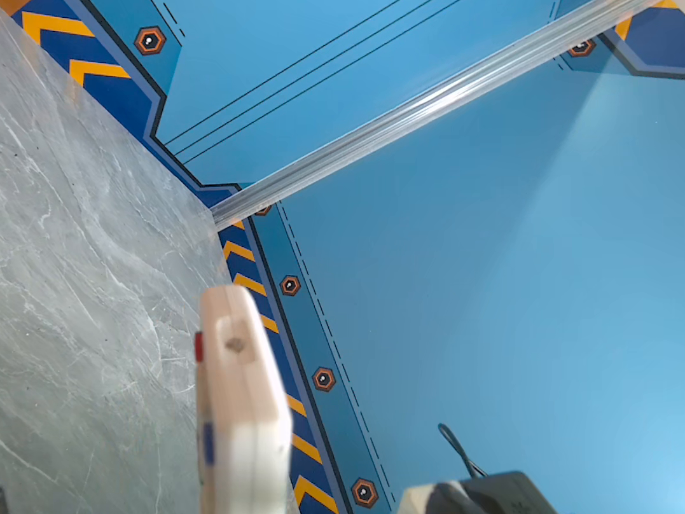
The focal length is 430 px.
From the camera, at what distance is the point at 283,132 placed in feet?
2.868

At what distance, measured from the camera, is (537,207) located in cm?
90.7

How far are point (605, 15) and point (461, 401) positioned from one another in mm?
717

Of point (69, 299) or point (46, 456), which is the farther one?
point (69, 299)

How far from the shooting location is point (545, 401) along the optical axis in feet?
2.667

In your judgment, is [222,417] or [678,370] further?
[678,370]

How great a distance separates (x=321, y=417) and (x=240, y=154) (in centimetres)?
52.2

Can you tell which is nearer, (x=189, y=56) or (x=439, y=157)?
(x=189, y=56)

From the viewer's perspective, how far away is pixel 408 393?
0.845 meters

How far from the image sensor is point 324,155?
974 mm

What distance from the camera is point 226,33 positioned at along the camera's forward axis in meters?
0.628

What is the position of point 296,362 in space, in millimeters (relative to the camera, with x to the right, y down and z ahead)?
(-103, 206, 893)

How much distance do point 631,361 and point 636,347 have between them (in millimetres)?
22

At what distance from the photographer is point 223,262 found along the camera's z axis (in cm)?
87.5

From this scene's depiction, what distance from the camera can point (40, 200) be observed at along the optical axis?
35.3 centimetres

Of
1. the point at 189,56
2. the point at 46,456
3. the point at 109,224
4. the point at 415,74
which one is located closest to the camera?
the point at 46,456

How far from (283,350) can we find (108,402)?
0.570m

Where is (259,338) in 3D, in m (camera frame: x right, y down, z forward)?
(-0.019, 0.017, 0.094)

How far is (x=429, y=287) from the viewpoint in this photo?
2.934ft

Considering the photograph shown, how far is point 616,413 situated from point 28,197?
869 millimetres

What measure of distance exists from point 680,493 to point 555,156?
1.707 ft

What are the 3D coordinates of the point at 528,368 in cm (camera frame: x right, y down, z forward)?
(29.1, 17.6, 83.0)

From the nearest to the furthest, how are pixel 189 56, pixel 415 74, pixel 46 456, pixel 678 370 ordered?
pixel 46 456 < pixel 189 56 < pixel 678 370 < pixel 415 74
